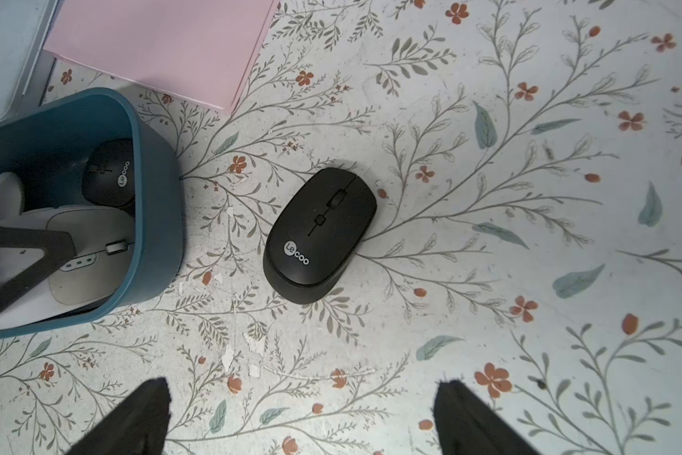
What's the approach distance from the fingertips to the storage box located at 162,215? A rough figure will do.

15 cm

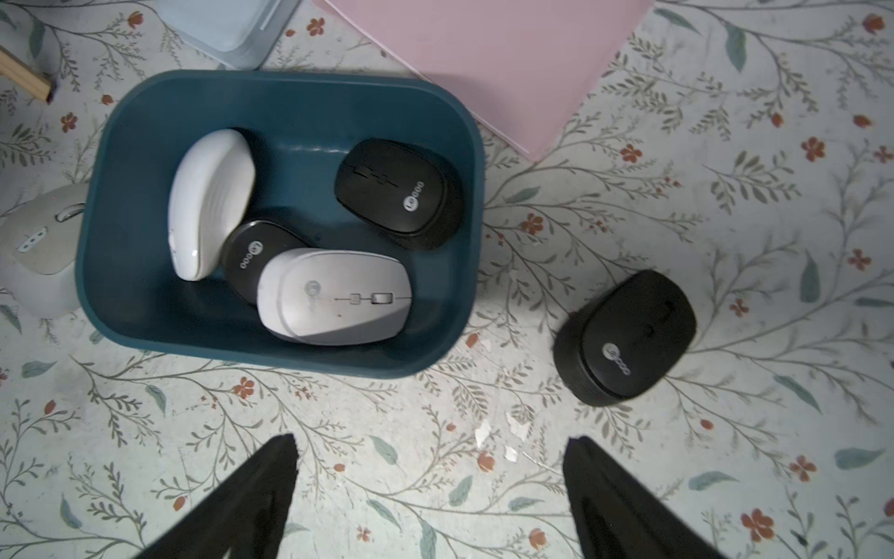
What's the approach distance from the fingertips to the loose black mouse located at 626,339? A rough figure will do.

10 cm

